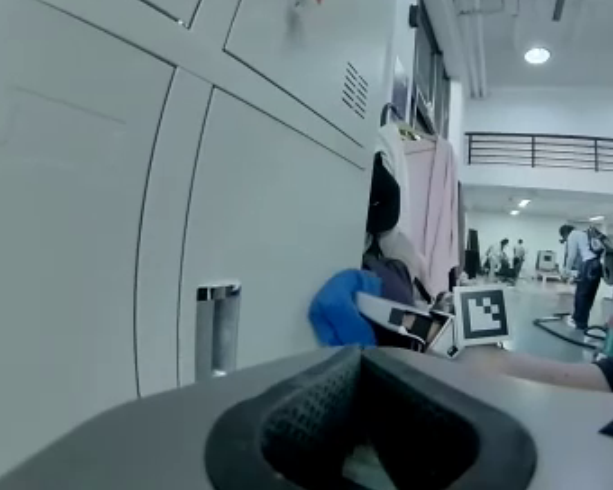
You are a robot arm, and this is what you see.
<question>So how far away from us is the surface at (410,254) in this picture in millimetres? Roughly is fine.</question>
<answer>952 mm</answer>
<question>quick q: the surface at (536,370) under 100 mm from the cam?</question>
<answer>nope</answer>
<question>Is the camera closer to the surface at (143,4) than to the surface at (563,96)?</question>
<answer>yep</answer>
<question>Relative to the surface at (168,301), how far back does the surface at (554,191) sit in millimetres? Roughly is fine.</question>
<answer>3377 mm</answer>
